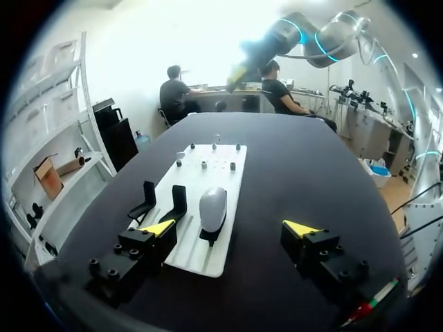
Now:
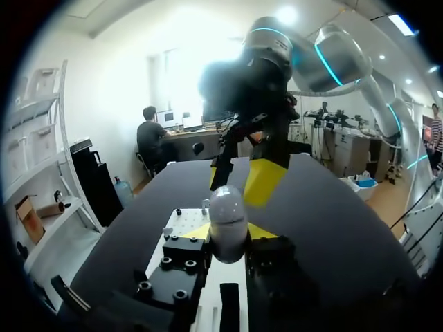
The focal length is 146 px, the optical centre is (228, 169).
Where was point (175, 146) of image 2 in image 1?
[198, 103]
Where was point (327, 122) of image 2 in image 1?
[352, 101]
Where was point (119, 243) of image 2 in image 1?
[136, 171]
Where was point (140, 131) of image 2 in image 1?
[163, 88]
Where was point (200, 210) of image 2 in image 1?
[211, 145]
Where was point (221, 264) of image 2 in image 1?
[219, 184]
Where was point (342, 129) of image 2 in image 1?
[365, 111]
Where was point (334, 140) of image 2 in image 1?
[356, 119]
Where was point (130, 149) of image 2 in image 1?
[152, 105]
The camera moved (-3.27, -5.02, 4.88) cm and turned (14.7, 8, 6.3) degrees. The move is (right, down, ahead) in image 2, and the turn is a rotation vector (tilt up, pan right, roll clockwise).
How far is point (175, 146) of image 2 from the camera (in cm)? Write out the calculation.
Match in image 1: (198, 103)
Lens distortion: too large to triangulate
Estimated depth ≈ 214.9 cm
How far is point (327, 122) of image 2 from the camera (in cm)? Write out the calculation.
Match in image 1: (352, 101)
Lens distortion: too large to triangulate
Estimated depth ≈ 158.1 cm
